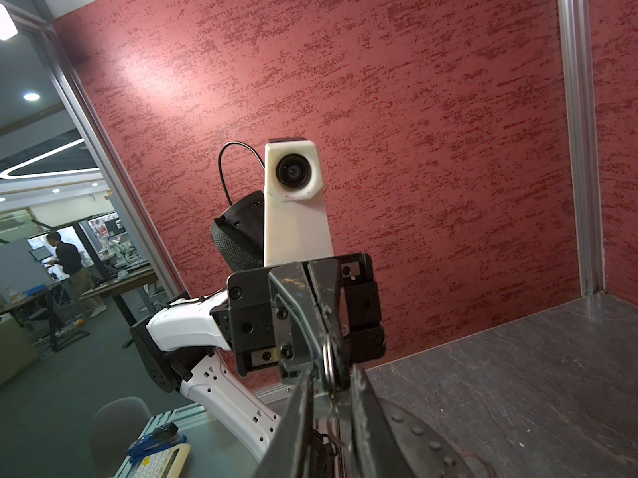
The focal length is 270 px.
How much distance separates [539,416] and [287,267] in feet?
1.927

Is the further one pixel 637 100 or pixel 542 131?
pixel 542 131

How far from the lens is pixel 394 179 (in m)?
0.626

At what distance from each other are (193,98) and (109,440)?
3.510 feet

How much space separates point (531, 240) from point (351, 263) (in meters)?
0.704

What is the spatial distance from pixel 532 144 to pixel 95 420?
153.0 cm

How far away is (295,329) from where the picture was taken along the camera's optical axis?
0.159 metres

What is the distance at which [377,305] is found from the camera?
0.196 m

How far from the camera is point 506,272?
69.4cm

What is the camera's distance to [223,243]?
0.272 m

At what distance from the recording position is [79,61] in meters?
0.564

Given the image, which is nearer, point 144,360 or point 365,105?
point 144,360

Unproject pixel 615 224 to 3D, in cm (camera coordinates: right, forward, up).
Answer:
(68.3, 59.2, 3.2)

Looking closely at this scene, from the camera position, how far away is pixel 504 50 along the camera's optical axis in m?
0.550

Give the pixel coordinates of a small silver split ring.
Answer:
(329, 361)

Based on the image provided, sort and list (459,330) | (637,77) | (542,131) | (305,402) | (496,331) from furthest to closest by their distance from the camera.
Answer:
(459,330), (496,331), (542,131), (637,77), (305,402)

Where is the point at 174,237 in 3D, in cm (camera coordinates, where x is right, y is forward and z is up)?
(-35.3, 67.2, 0.5)

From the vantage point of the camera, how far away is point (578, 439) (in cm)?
42.6
